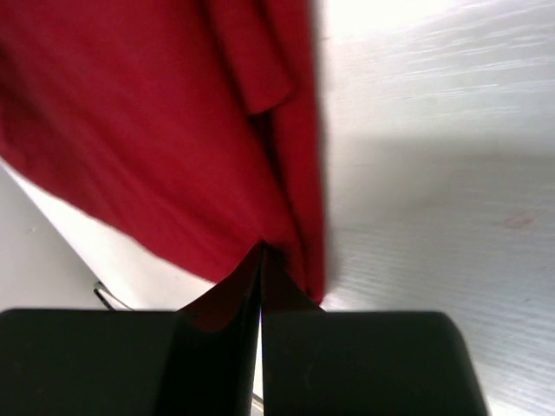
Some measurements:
How do the red cloth at (139, 113) and pixel (534, 168) compare, which is closer to the camera?
Answer: Pixel (534, 168).
From this vantage point, how far off is pixel (374, 76)? A rough figure will do.
Answer: 3 inches.
What's the distance from my viewpoint to pixel (42, 140)? A rough figure will do.
Answer: 10 inches.
If I drew a straight line from the red cloth at (139, 113) to pixel (374, 76), how long would it be? A rough figure will do.
Answer: 4 inches.
Find the distance between pixel (123, 15) and the camera. A rough figure will do.
Answer: 4 inches.
camera to pixel (64, 306) distance pls
A rough figure will do.
Answer: 30 inches.
Length of the straight line joining pixel (42, 140) and pixel (256, 100)? A rough figure will do.
Answer: 10 inches.
